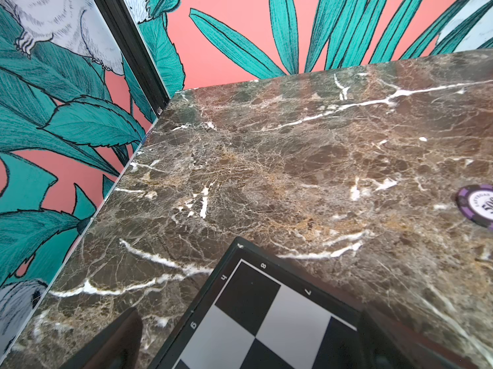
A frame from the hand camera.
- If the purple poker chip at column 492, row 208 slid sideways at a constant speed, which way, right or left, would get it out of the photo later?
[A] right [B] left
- B
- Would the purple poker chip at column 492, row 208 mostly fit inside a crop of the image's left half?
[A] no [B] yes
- A
